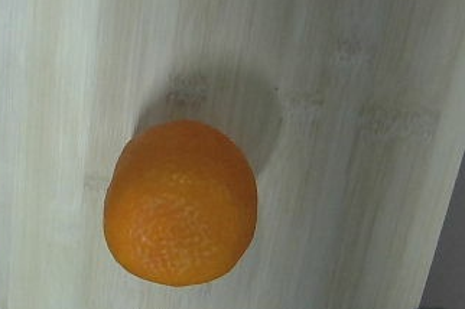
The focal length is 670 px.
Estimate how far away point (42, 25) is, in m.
0.307
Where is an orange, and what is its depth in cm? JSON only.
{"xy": [181, 199], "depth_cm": 26.1}
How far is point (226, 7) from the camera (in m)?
0.295
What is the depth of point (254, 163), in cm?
32.2
